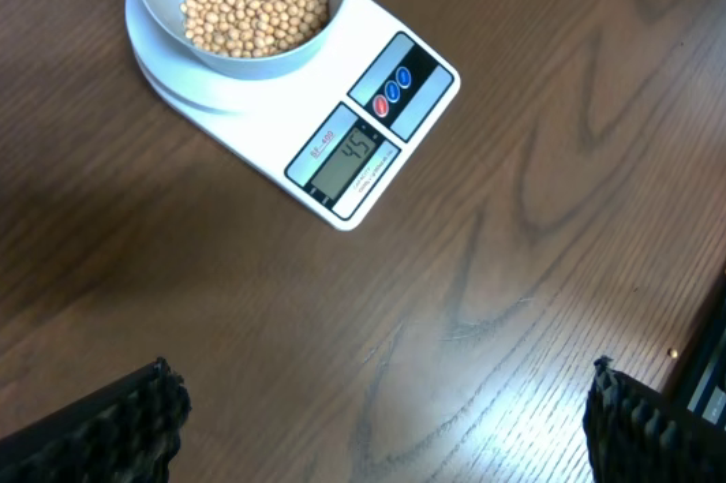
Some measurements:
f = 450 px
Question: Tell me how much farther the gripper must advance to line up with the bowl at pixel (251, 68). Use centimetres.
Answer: 20.3 centimetres from the fingertips.

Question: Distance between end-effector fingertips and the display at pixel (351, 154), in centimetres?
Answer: Something like 23.7 centimetres.

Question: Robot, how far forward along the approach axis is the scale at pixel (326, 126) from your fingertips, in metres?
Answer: 0.241 metres ahead.

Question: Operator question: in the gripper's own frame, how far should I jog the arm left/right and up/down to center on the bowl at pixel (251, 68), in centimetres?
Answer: Move 8.0 centimetres to the left and 4.7 centimetres up.

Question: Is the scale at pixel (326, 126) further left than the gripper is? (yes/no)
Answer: Yes

